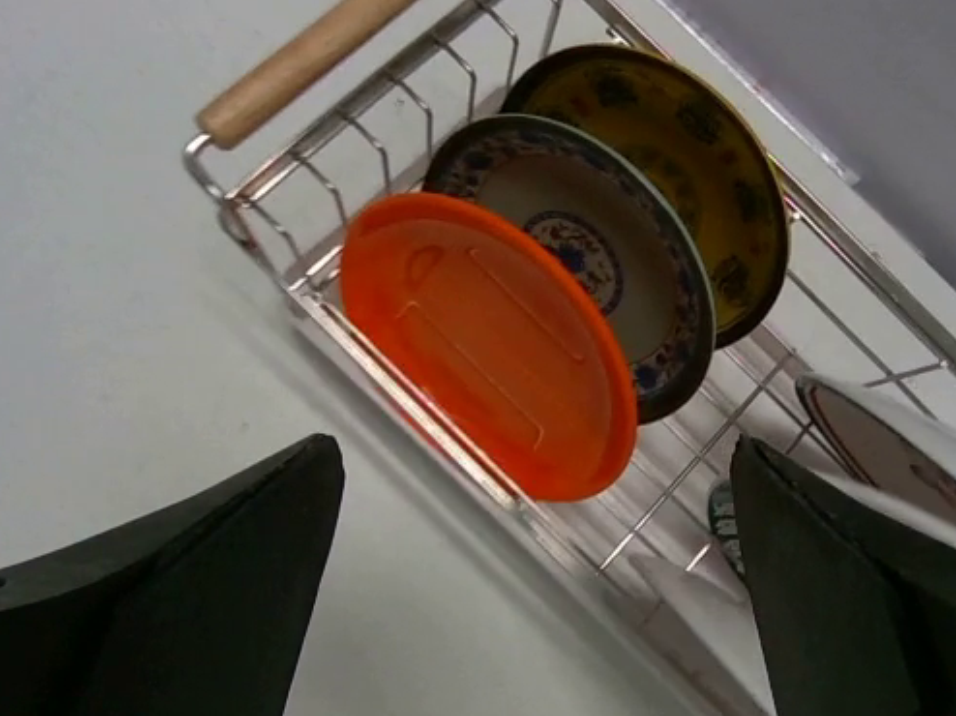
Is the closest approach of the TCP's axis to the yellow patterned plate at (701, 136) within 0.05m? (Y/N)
N
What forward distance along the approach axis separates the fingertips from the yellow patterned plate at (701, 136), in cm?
18.3cm
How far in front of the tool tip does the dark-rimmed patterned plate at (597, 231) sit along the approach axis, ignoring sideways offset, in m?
0.159m
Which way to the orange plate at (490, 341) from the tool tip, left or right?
Left
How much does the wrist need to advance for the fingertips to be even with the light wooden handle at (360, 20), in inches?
6.4in
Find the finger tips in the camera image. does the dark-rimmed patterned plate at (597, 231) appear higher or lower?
Higher
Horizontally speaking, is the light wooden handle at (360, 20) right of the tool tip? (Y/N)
N
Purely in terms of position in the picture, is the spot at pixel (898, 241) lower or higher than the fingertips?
Higher
